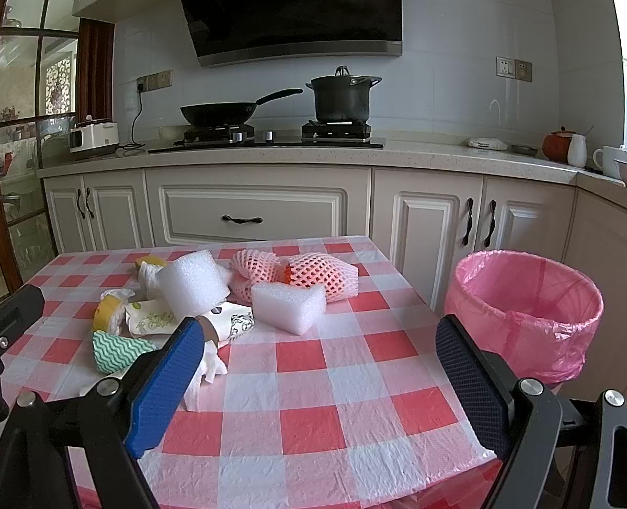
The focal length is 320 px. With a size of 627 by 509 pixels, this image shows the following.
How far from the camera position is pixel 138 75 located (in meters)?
1.406

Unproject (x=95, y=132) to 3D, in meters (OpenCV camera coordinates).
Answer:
(-1.086, -0.584, 1.246)

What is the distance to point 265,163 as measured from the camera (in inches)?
33.45

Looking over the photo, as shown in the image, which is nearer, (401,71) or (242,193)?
(242,193)

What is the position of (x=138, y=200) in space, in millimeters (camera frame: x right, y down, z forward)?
(-623, -182, 1012)

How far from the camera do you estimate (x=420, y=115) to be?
47.36 inches

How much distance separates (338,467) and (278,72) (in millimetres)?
1437

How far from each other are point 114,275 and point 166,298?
30.0cm

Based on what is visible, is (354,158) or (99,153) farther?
(99,153)

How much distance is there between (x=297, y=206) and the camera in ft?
2.894

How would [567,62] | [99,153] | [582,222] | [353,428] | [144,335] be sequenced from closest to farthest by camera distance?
[353,428]
[144,335]
[582,222]
[567,62]
[99,153]

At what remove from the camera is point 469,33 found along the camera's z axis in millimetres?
1002

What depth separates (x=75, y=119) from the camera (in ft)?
4.637

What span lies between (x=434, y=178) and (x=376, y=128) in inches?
24.07

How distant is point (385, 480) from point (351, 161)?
0.701m

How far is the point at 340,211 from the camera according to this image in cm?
86.0

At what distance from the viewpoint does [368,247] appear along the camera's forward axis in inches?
27.64

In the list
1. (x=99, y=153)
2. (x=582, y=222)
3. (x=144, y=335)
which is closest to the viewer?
(x=144, y=335)

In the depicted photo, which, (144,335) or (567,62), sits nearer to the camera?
(144,335)

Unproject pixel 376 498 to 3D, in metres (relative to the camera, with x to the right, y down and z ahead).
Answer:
(0.049, 0.201, 0.205)

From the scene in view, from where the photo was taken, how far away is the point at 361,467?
23.4cm

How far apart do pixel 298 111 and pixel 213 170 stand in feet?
2.036

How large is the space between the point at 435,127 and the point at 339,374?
1.187m
